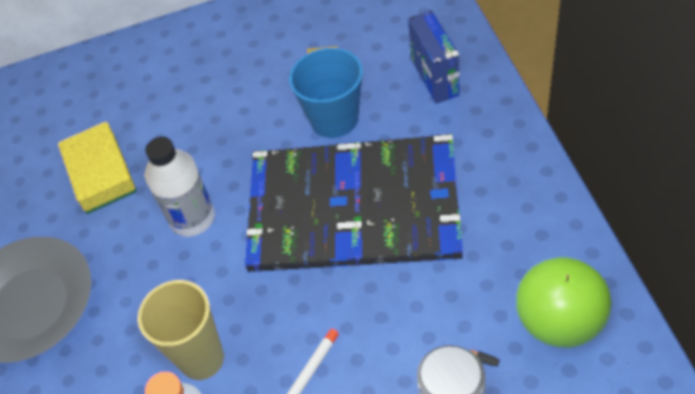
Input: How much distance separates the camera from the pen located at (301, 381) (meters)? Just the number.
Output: 0.807
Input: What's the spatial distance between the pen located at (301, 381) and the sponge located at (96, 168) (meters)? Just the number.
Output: 0.370
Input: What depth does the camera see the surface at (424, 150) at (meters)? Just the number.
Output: 0.950
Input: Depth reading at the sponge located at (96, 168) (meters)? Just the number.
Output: 0.974
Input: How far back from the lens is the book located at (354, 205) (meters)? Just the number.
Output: 0.917
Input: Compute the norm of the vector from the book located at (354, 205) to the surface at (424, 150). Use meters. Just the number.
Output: 0.105
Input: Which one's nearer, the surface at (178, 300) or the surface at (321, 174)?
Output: surface at (178, 300)
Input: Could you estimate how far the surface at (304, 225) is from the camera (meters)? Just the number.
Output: 0.910
